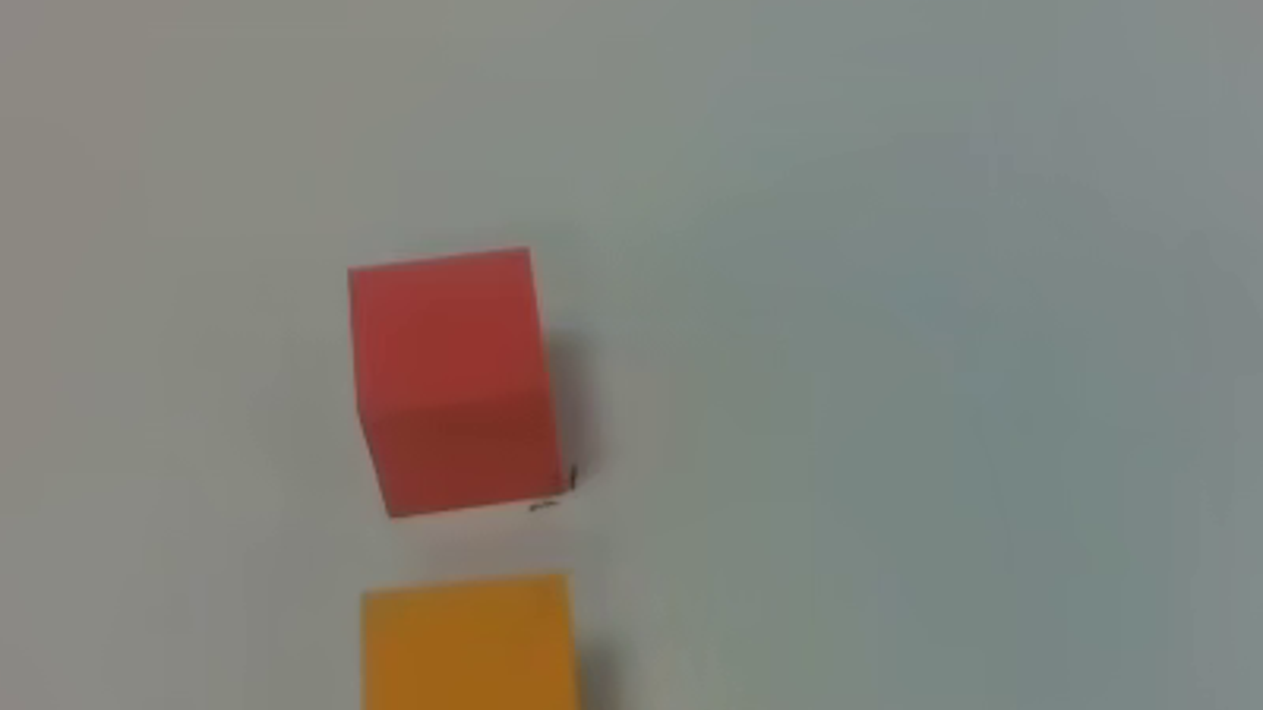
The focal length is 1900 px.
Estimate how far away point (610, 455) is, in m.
0.44
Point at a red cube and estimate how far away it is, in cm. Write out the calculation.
Location: (446, 332)
Edges: (436, 261), (469, 505)
Size in pixels = sqrt((469 - 436)^2 + (505 - 261)^2) = 246 px
True size: about 5.4 cm
Depth = focal length * true size / size in pixels = 1900 * 5.4 / 246 = 41.7 cm
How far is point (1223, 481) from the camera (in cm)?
42.7
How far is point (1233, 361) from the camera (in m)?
0.45
